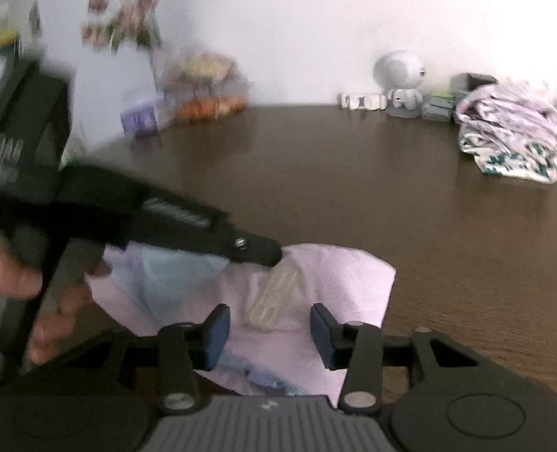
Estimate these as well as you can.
The estimated depth of the spot at pixel <167, 342> from the camera is 83 mm.
Looking at the spot at pixel <352, 65> and the spot at pixel <182, 48>, the camera sits closer to the spot at pixel <352, 65>.
Taking depth into account, the spot at pixel <508, 260> and the spot at pixel <167, 342> are 251 mm apart.
Measured from the camera, the closer of the spot at pixel <508, 260> and the spot at pixel <523, 362> is the spot at pixel <523, 362>.
With the spot at pixel <251, 258> set to zero depth, the spot at pixel <446, 1> sits at 231 mm.
